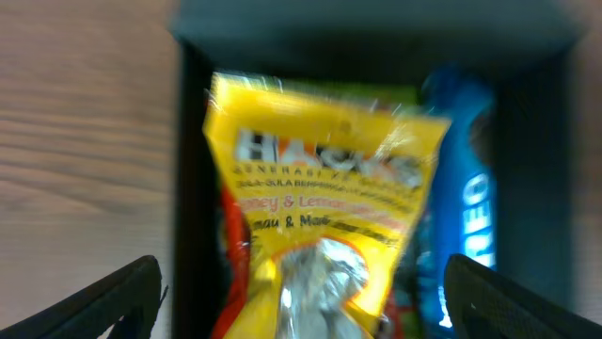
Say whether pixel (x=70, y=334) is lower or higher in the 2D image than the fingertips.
lower
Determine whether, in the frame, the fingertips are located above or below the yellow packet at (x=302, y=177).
below
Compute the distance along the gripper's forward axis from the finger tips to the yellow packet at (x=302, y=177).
60 millimetres
